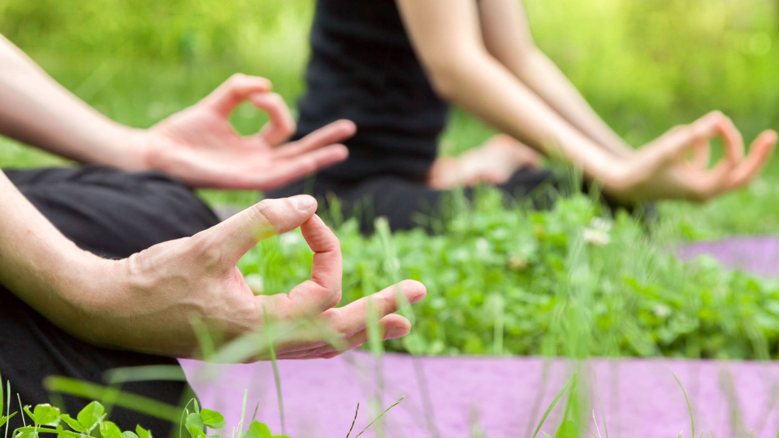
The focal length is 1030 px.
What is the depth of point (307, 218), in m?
0.436
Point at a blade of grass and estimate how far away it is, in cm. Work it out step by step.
Position in the image: (113, 396)
Edge pixels: (44, 380), (178, 414)
Span in the image = √((178 - 44)² + (414 - 380)²) = 138 px
True span ≈ 6.0 cm
Depth = focal length · true span / span in the image = 1030 · 6.0 / 138 = 44.8 cm
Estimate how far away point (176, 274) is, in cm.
44.0
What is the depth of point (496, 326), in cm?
62.6
